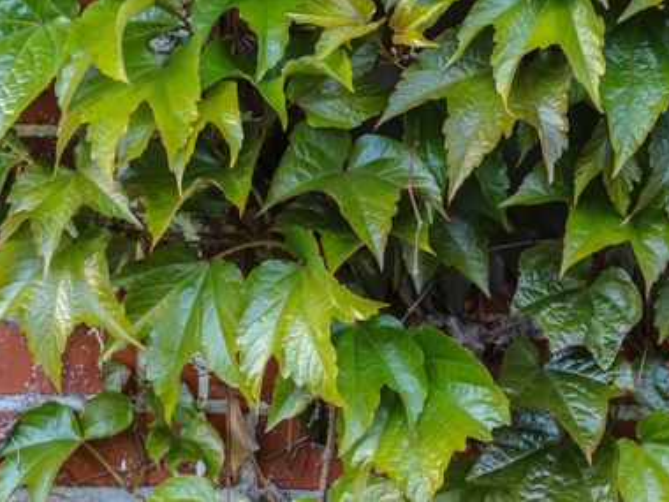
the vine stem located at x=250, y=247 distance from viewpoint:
1.26 m
